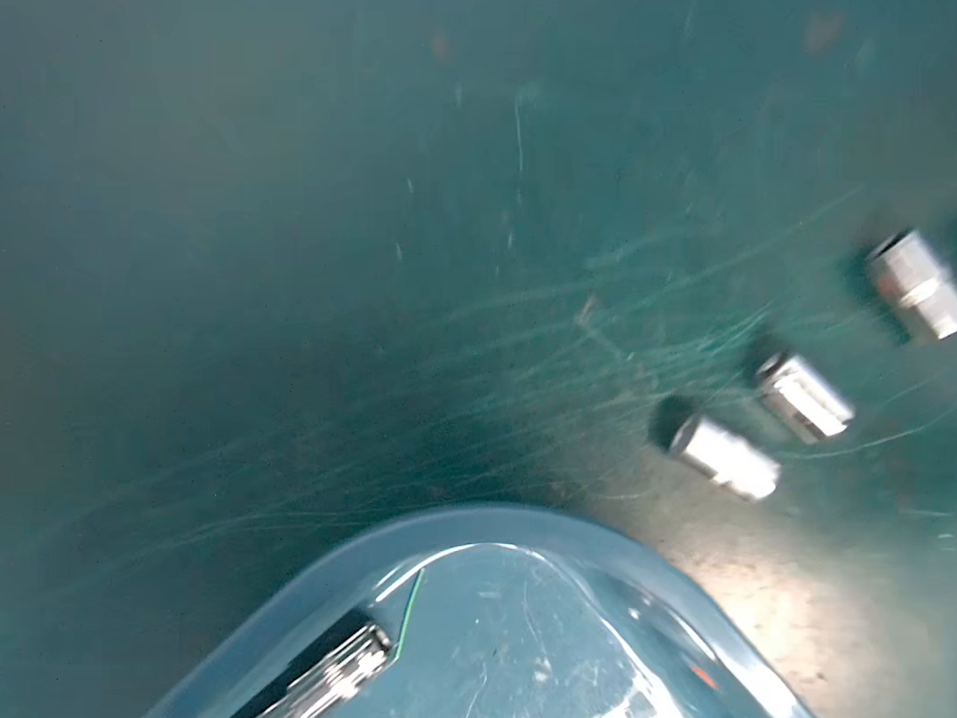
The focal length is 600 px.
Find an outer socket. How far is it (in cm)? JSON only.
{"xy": [918, 288], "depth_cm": 14.8}
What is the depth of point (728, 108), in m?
0.149
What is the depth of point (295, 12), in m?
0.145
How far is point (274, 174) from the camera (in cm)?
14.8
